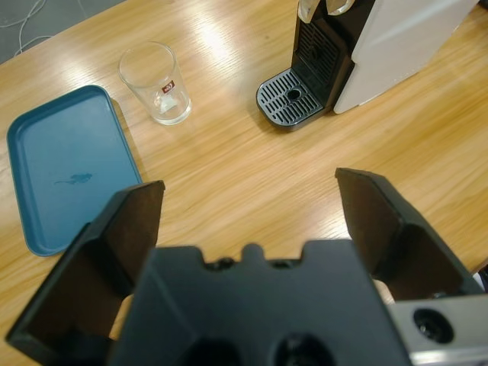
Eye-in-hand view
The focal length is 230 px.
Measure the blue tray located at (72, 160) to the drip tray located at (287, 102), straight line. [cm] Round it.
~33 cm
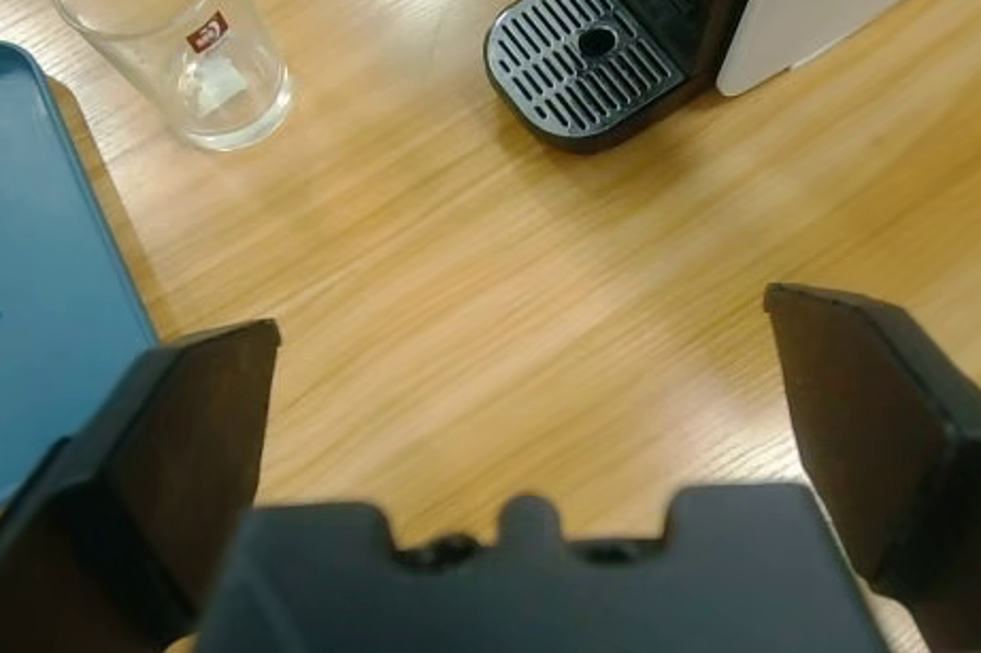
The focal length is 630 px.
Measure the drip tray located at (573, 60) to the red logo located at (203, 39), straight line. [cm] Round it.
~16 cm
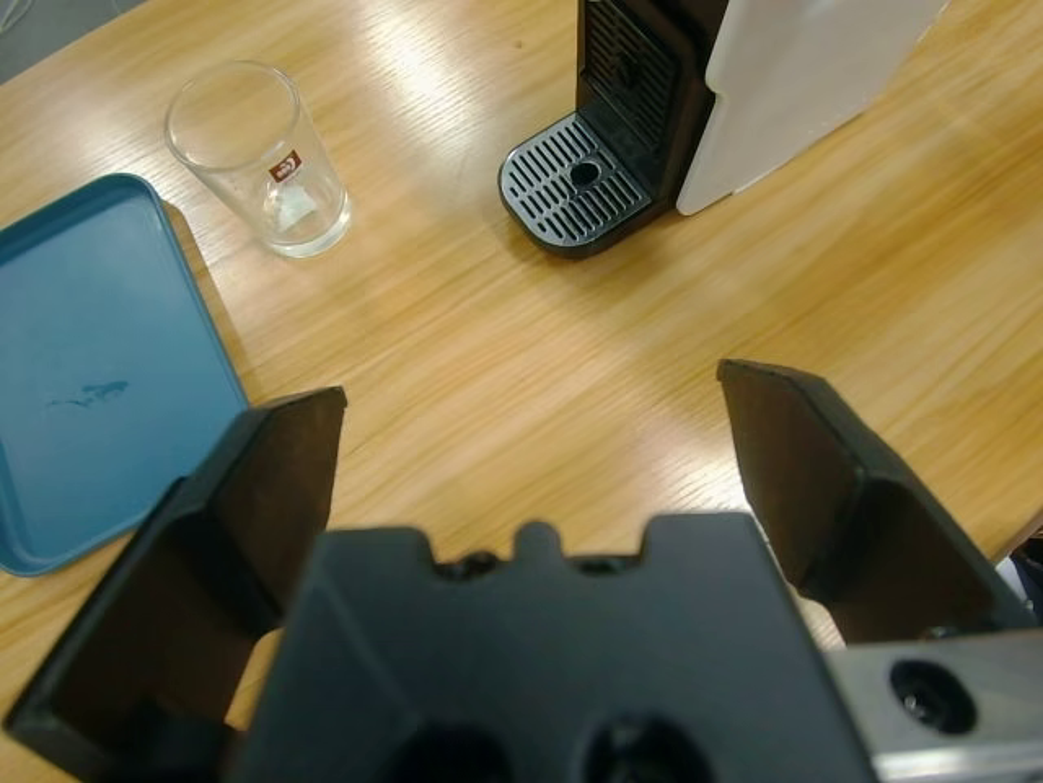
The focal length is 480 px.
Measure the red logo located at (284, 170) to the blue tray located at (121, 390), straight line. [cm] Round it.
~18 cm
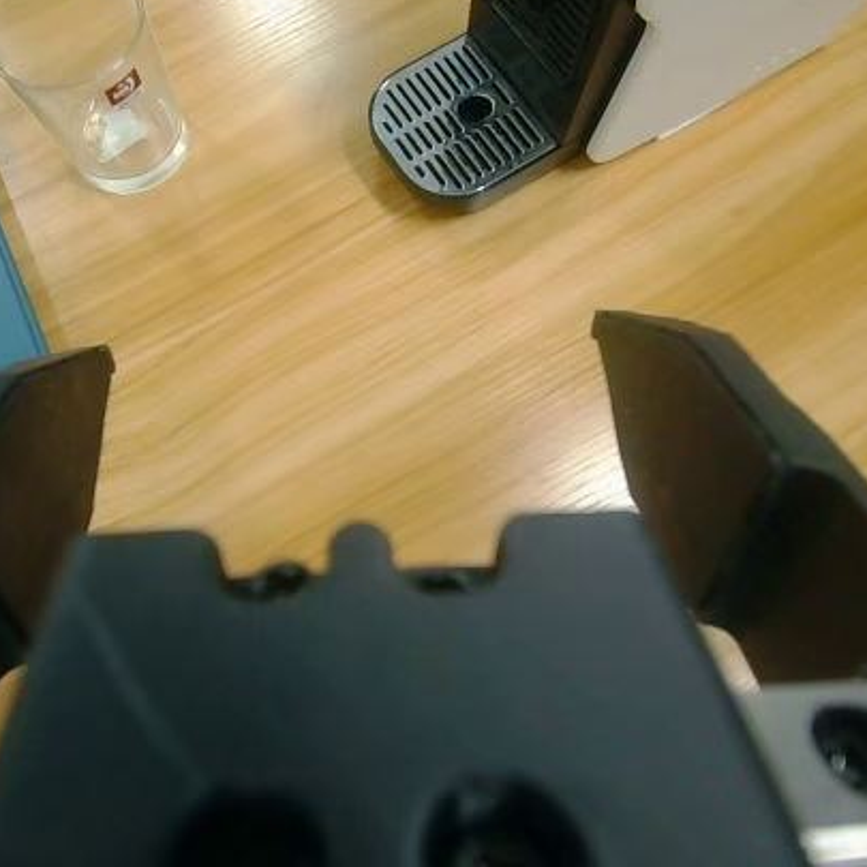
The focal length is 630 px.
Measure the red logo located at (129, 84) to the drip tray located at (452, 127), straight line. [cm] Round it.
~16 cm
